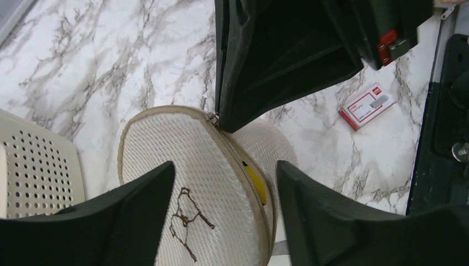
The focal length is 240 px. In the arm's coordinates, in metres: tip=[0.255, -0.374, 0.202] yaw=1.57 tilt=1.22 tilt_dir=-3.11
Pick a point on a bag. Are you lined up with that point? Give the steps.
Bag: at (220, 224)
Spot straight below the gripper: (224, 165)
Error right in the image ≈ -0.003 m
Error up in the image ≈ -0.034 m
Image right, in the arm's axes = (cos(yaw), sin(yaw)) = (cos(1.57), sin(1.57)) = (0.001, 1.000)
Image up, in the arm's axes = (-sin(yaw), cos(yaw)) = (-1.000, 0.001)
Move = error right × image right + error up × image up = -0.003 × (0.001, 1.000) + (-0.034) × (-1.000, 0.001) = (0.034, -0.003) m
Goal = tip + move = (0.255, -0.374) + (0.034, -0.003) = (0.289, -0.377) m
Length of the move = √(0.034² + (-0.003)²) = 0.034 m
Lined up (within 0.02 m)? 0.034 ≥ 0.02, so no
